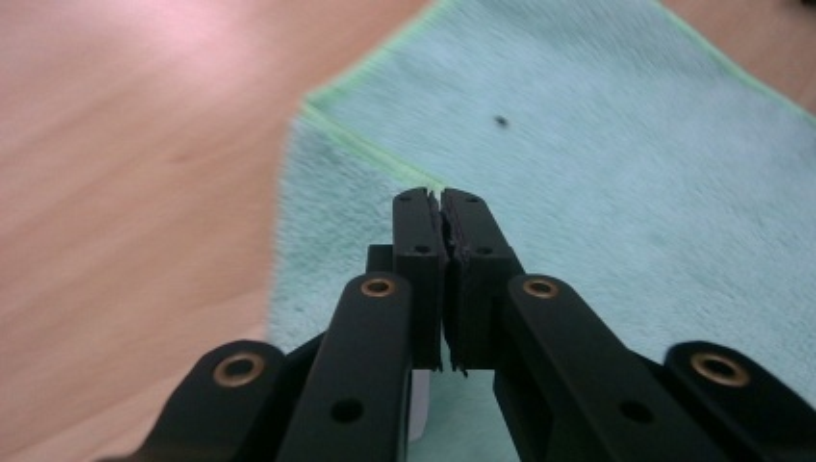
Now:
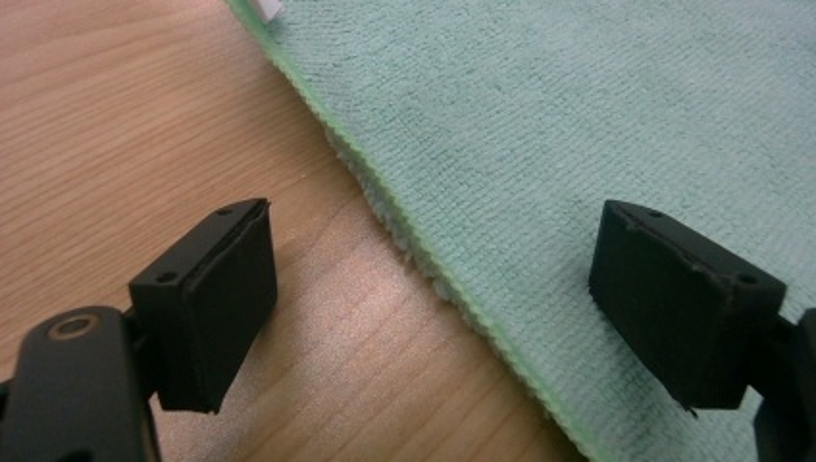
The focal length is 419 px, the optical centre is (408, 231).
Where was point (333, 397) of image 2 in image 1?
out of view
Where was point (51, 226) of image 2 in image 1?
out of view
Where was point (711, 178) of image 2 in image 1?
out of view
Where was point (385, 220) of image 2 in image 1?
moved
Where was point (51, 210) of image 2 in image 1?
out of view
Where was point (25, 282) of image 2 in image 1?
out of view
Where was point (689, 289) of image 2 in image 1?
on the gripper
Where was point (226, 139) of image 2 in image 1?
out of view
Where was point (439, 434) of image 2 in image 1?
out of view
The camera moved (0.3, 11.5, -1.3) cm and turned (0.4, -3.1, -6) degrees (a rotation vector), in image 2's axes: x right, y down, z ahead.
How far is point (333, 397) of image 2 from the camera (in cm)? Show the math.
Same point in image 1: out of view, so can't triangulate
Depth ≈ 9.3 cm
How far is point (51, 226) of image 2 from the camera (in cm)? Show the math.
Same point in image 1: out of view, so can't triangulate
Depth ≈ 10.8 cm
